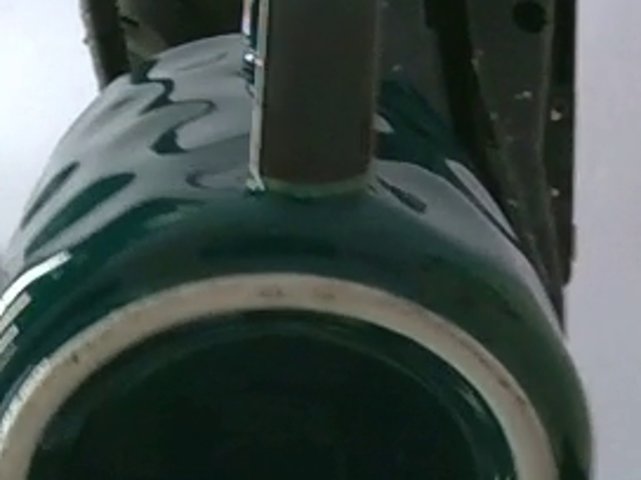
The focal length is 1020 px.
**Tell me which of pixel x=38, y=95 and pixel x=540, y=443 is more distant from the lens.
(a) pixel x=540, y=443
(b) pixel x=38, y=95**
(b) pixel x=38, y=95

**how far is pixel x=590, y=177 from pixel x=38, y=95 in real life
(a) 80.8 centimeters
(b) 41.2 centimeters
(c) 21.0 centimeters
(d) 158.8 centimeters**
(b) 41.2 centimeters

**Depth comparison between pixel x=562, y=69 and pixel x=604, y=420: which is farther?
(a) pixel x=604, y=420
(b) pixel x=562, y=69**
(a) pixel x=604, y=420

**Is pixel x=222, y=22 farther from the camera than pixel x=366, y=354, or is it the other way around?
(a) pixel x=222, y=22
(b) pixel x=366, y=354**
(a) pixel x=222, y=22

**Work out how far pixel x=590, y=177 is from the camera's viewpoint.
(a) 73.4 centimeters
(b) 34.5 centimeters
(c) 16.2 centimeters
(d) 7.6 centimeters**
(a) 73.4 centimeters

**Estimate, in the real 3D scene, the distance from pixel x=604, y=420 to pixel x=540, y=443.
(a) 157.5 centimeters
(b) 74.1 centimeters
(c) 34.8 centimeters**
(b) 74.1 centimeters

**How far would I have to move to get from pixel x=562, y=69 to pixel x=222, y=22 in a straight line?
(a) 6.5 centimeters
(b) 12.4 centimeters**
(b) 12.4 centimeters

